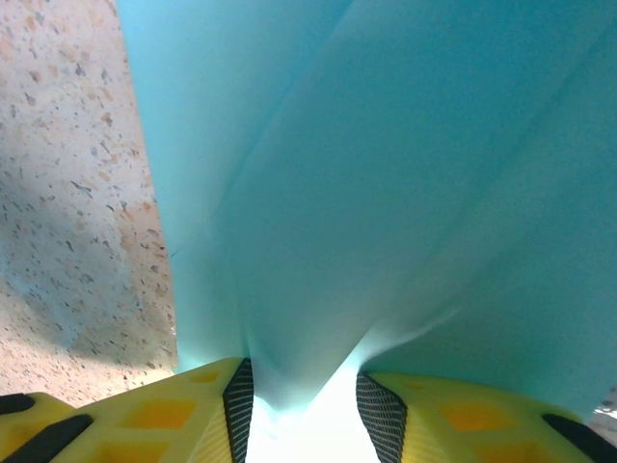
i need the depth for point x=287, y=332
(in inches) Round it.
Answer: Around 3in.
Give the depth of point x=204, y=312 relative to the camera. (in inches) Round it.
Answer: Somewhere near 4in.
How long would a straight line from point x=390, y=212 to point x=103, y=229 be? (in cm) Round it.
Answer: About 8cm apart.
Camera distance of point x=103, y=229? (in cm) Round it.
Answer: The depth is 10cm.
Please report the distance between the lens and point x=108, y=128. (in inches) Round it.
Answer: 3in from the camera.
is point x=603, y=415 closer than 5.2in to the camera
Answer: yes
